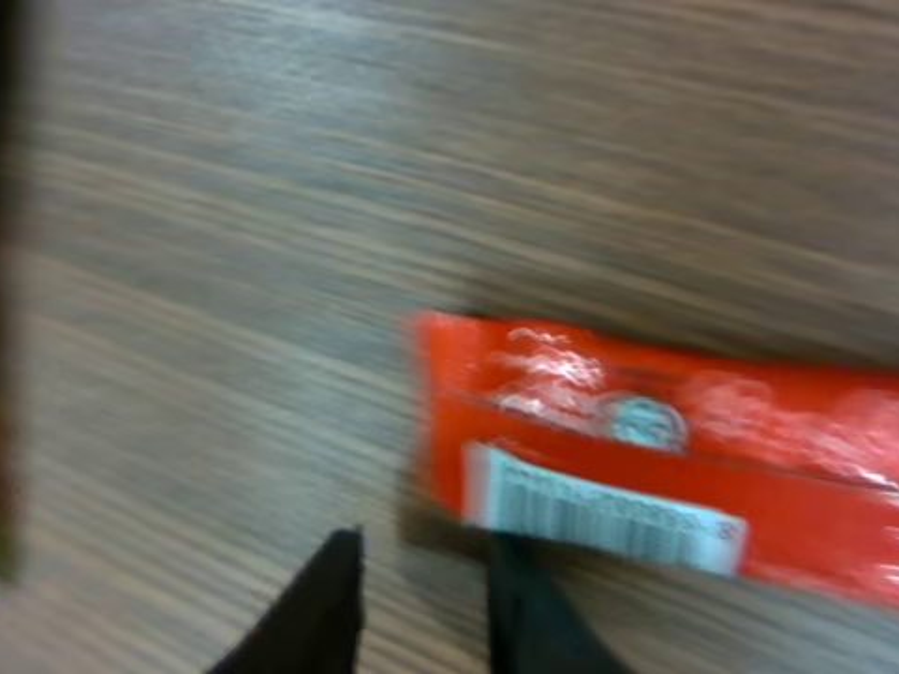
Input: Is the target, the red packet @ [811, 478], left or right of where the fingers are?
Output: right
